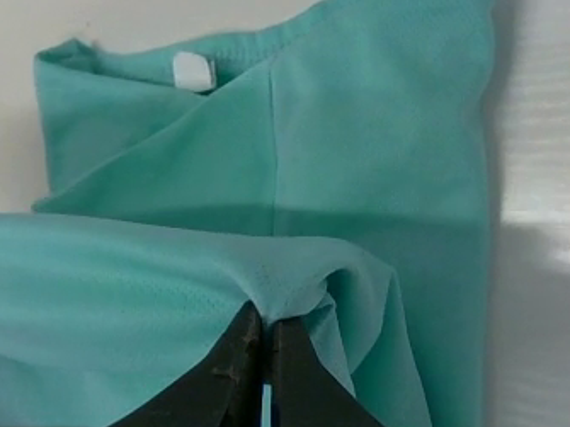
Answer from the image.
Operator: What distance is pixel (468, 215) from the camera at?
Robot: 213 millimeters.
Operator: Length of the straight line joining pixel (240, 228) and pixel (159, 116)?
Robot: 67 millimeters.
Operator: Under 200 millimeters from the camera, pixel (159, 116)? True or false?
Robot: False.
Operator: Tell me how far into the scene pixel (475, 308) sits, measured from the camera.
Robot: 210 millimeters.
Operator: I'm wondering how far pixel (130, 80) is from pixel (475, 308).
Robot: 181 millimeters.
